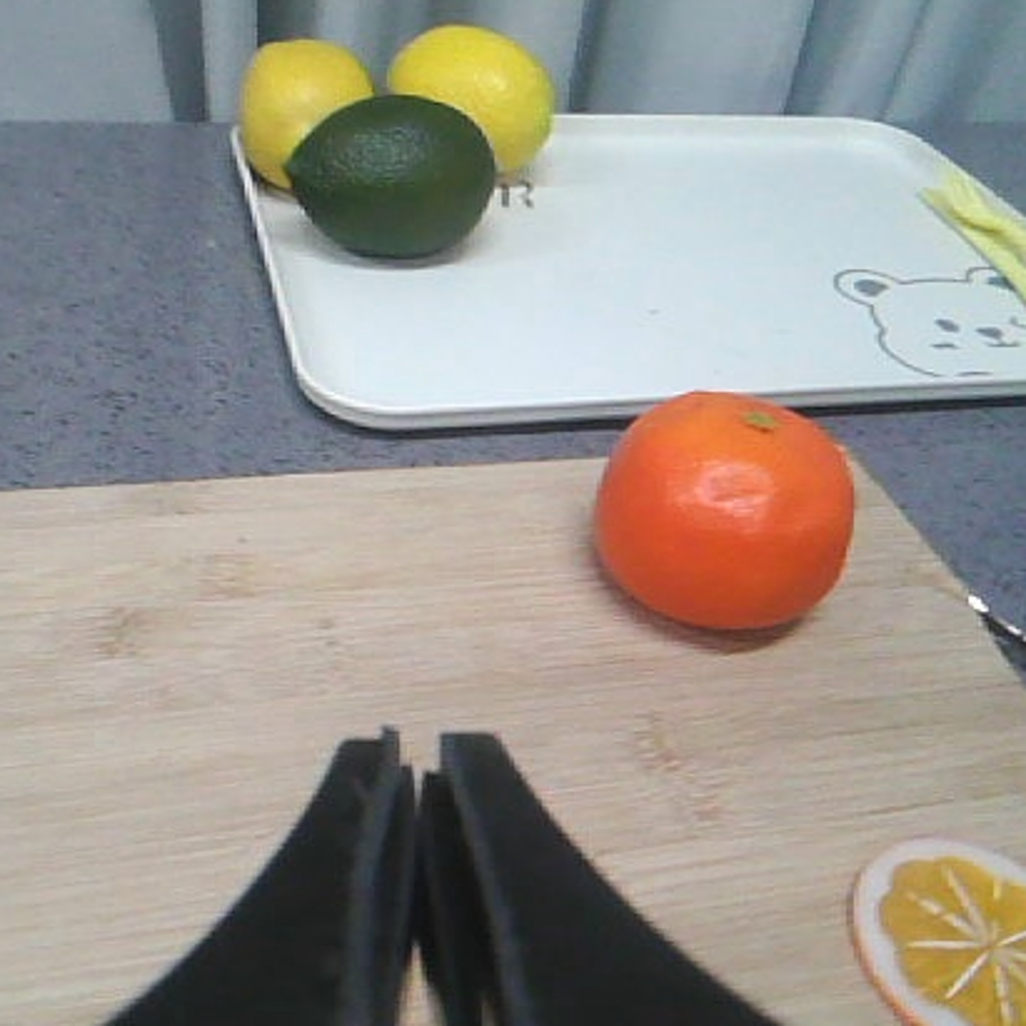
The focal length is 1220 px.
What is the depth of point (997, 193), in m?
0.661
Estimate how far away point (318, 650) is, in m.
0.322
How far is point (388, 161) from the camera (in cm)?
48.0
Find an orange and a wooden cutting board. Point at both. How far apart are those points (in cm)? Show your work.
Orange: pixel (722, 517), depth ≈ 31.6 cm
Wooden cutting board: pixel (68, 705), depth ≈ 29.9 cm
Gap in the image plane ≈ 17.0 cm
Depth gap = 31.6 - 29.9 = 1.7 cm
Straight-line distance = sqrt(gap in the image plane^2 + depth gap^2) = sqrt(17.0^2 + 1.7^2) = 17.1 cm
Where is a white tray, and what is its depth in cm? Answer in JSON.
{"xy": [760, 255], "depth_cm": 56.1}
